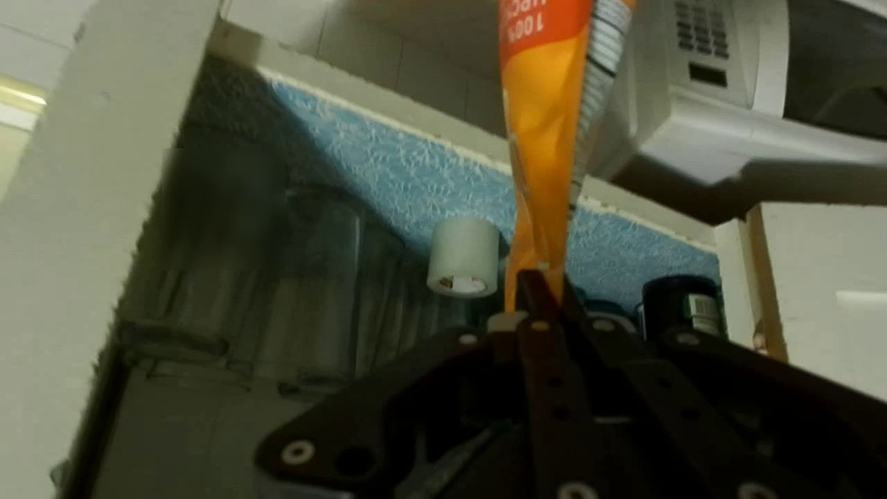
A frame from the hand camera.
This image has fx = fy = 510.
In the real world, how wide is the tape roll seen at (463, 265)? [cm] 5.5cm
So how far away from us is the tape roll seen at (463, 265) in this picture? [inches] 15.7in
